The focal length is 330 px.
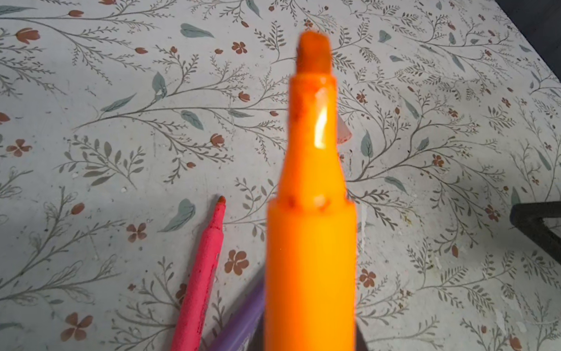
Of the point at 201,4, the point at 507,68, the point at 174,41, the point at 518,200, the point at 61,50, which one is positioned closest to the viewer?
the point at 61,50

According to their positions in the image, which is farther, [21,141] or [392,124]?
[392,124]

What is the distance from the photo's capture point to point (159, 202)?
243 millimetres

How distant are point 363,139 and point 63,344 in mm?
269

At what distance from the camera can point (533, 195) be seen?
381mm

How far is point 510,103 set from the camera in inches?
18.08

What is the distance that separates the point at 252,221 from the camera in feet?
0.85

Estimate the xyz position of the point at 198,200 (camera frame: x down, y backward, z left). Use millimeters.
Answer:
(15, -252, 59)

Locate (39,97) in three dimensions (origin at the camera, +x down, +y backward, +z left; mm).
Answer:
(-54, -247, 173)

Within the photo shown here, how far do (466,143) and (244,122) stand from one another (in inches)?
10.79

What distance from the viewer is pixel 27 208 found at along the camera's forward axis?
0.22 meters

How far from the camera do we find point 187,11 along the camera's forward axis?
332 mm

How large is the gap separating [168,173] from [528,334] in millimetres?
332

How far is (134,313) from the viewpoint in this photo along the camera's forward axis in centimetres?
21.2

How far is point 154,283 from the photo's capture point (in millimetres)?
221

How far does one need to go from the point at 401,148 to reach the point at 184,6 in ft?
0.88

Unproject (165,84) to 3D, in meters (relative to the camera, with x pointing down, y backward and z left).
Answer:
(-0.075, -0.285, 0.099)

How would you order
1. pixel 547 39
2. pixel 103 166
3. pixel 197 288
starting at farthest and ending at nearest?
pixel 547 39 → pixel 103 166 → pixel 197 288

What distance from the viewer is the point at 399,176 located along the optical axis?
32.7cm

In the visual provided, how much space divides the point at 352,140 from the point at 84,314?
243 mm

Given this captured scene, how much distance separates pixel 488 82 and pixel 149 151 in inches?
18.78

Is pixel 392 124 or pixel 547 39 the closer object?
pixel 392 124

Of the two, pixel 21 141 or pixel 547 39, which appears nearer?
pixel 21 141
